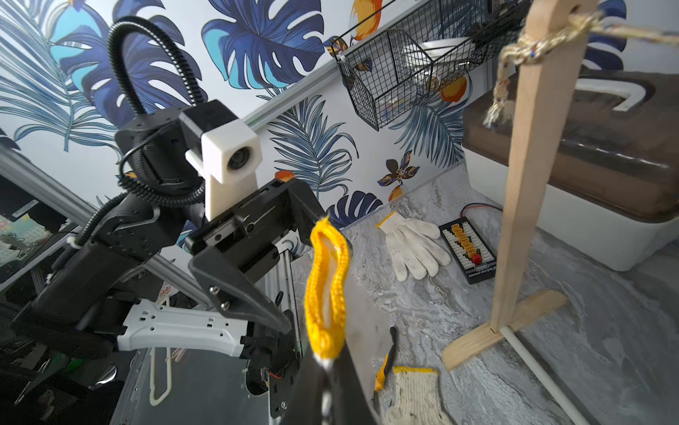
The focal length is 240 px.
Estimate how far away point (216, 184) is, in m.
0.19
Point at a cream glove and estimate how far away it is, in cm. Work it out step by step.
Pixel: (416, 253)
Edges: (389, 253), (440, 233)
Apparent size = sqrt((440 - 389)**2 + (253 - 233)**2) = 55 px
Real size ~ 13.0 cm
Depth = focal length * real size / apparent size = 240 * 13.0 / 55 = 56.7 cm
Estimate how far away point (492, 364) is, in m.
0.39
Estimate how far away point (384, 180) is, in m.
0.74
